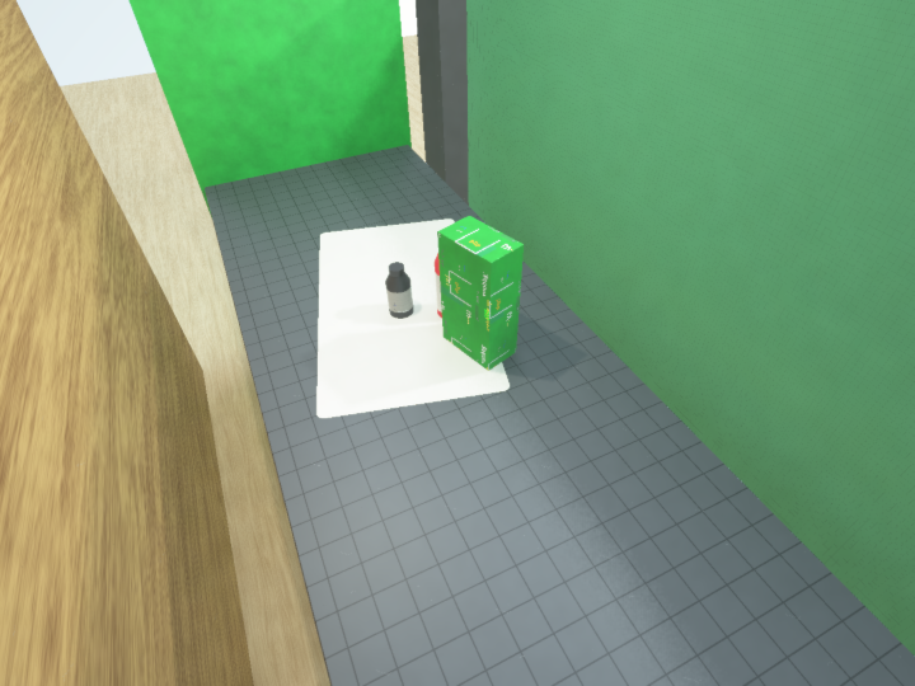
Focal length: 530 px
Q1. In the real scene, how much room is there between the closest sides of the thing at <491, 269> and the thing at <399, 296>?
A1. 3.6 in.

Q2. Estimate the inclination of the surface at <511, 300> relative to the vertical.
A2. 0 degrees.

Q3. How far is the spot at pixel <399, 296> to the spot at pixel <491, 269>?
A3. 10.5 in.

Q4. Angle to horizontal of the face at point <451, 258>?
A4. 90 degrees.

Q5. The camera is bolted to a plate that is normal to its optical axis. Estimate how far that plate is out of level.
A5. 47 degrees.

